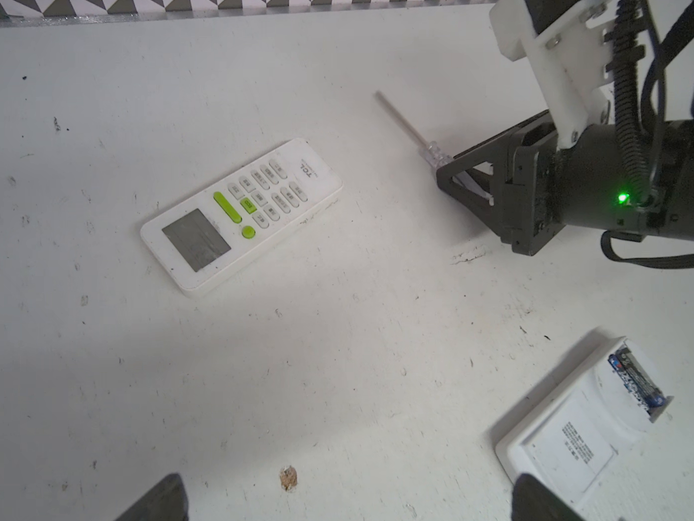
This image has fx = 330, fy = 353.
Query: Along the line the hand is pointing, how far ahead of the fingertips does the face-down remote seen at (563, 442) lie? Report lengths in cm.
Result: ~9.6cm
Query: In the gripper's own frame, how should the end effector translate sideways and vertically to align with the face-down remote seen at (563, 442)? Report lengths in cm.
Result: Right by 15.2cm, down by 9.3cm
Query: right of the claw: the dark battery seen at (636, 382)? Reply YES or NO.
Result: YES
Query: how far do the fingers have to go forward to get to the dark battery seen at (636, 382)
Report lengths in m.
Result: ~0.134m
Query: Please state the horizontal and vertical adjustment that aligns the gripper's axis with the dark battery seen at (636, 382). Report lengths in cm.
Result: Right by 22.5cm, down by 7.7cm
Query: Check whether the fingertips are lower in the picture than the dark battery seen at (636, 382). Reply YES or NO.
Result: YES
